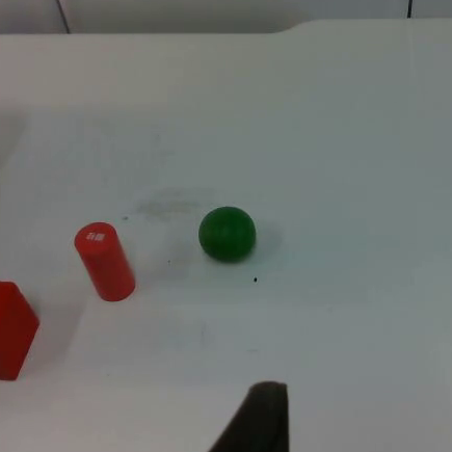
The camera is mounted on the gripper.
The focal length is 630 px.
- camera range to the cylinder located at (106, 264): 17.4 in
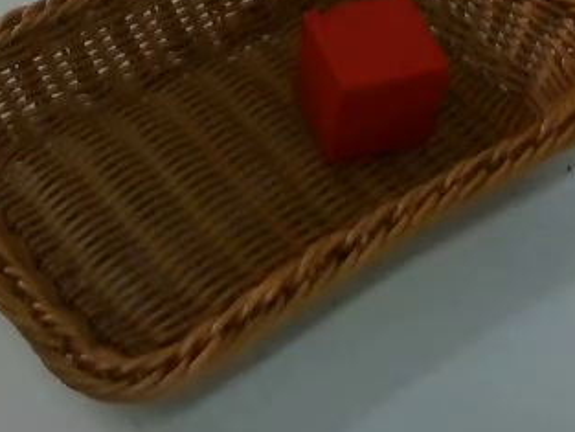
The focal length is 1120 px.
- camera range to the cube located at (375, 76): 18.3 in
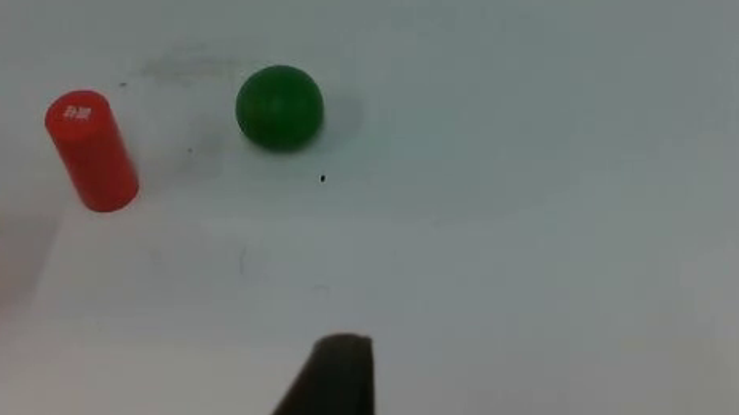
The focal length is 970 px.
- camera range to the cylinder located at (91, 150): 17.3 in
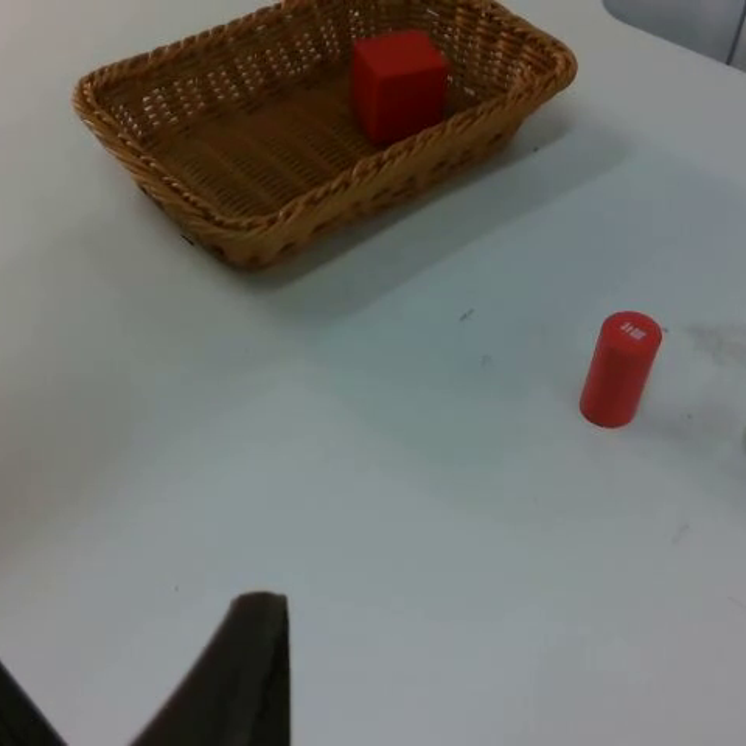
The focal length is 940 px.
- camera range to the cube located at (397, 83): 23.8 in
